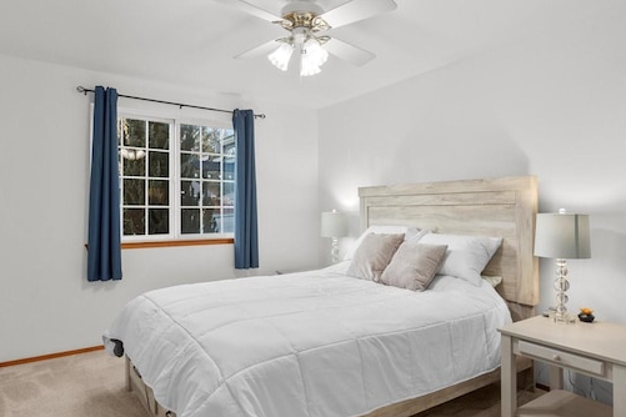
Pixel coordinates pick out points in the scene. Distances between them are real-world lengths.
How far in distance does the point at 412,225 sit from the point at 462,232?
1.66ft

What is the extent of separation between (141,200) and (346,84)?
2.29m

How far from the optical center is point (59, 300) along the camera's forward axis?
11.6 ft

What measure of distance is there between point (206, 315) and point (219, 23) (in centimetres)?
186

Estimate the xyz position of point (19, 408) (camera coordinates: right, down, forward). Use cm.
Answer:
(-181, 124, 257)

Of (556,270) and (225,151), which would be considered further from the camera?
(225,151)

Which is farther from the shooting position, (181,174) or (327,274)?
(181,174)

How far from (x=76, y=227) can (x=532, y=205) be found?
3.61 meters

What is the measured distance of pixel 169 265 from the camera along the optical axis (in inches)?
162

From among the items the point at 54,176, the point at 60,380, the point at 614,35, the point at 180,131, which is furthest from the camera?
the point at 180,131

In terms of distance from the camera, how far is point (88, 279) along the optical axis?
363cm

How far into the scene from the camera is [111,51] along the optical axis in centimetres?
326

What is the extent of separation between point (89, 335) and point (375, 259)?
2591 millimetres

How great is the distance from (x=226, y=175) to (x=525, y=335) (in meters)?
3.30

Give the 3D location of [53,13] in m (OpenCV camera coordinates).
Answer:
(-1.61, -1.21, 2.63)

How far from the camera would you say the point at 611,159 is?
8.35ft

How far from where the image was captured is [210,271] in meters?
4.32

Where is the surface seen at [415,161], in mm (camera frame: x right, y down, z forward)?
(938, -427, 3858)

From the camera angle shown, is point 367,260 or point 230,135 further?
point 230,135

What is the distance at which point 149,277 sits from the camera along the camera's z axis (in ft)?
13.1

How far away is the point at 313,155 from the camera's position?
5094mm

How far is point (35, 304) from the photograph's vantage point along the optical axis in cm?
345

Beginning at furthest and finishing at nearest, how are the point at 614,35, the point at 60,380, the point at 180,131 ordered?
the point at 180,131 > the point at 60,380 > the point at 614,35
